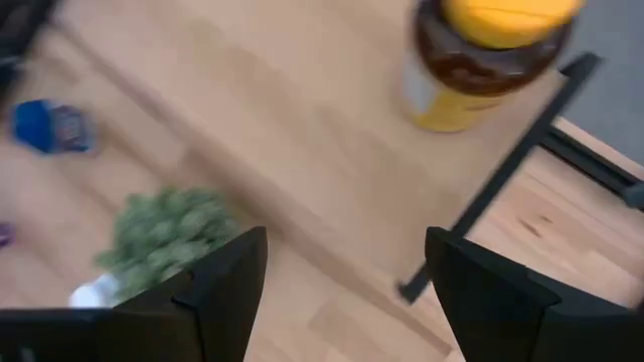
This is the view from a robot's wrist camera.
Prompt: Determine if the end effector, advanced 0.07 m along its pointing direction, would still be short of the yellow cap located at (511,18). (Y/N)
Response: N

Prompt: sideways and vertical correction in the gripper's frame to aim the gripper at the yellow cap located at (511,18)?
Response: 0.063 m right and 0.071 m up

